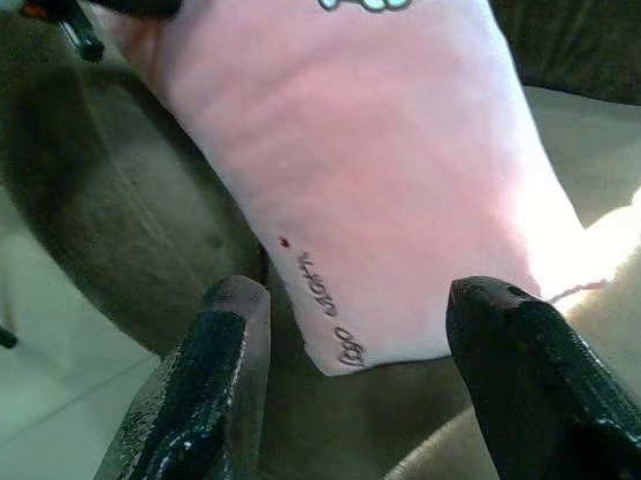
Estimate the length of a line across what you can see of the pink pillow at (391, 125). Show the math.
True size ≈ 21.0 cm
Opposite edges: (237, 200), (514, 66)
Size in the image = sqrt((514 - 237)^2 + (200 - 66)^2) = 308 px
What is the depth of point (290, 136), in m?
0.303
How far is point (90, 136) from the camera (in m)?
0.335
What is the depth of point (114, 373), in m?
0.874
